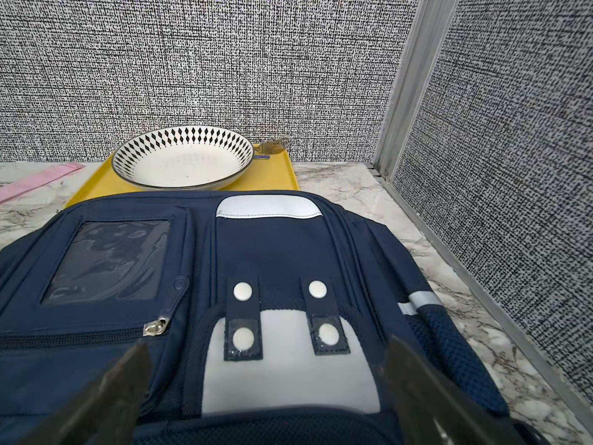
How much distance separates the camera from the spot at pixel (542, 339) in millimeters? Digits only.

303

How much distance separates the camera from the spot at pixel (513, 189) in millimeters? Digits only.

330

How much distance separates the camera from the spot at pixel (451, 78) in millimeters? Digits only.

408

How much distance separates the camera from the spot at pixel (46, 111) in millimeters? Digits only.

364

